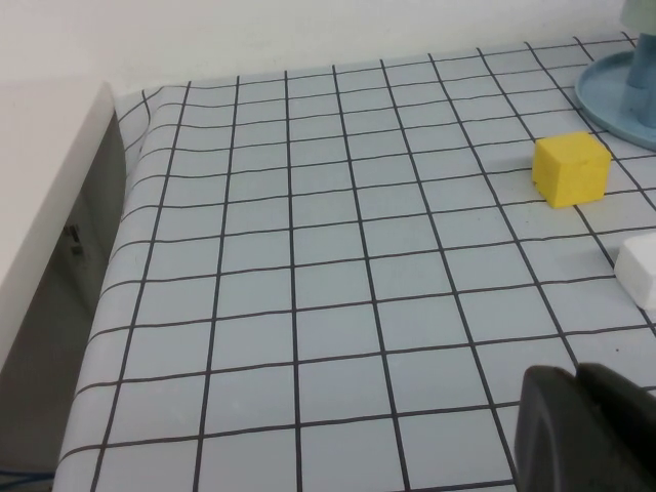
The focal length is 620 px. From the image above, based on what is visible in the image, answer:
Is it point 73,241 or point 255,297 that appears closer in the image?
point 255,297

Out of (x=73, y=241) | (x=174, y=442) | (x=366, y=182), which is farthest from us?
(x=73, y=241)

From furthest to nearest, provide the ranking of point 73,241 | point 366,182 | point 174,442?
point 73,241 > point 366,182 > point 174,442

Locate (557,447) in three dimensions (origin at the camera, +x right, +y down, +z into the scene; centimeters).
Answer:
(3.1, 2.7, 8.6)

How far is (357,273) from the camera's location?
0.430 metres

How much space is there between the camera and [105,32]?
0.681 meters

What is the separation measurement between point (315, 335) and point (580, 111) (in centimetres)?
35.9

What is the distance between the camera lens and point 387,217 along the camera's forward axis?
477 millimetres

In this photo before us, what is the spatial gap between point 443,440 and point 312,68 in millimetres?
504

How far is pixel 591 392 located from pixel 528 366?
269mm

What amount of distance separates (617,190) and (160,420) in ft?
1.208

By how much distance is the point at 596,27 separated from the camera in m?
0.719

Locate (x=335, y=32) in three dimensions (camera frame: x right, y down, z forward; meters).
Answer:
(0.006, -0.246, 0.699)

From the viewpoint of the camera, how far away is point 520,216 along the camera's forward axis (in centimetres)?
46.4

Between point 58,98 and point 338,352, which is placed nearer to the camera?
point 338,352

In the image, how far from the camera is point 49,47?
0.687 m

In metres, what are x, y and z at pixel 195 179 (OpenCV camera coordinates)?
(-0.117, -0.063, 0.544)

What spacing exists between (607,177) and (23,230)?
0.434 meters

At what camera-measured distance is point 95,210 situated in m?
0.713

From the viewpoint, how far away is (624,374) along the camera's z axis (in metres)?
0.347

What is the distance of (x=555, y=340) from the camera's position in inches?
14.52

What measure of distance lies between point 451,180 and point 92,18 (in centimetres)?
43.3

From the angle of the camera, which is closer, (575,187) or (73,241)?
(575,187)
